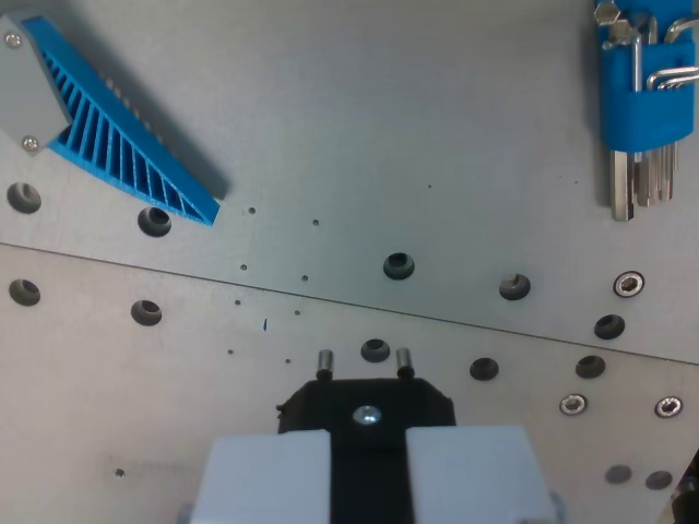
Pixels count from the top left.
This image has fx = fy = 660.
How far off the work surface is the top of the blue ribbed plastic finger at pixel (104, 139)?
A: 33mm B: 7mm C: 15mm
A
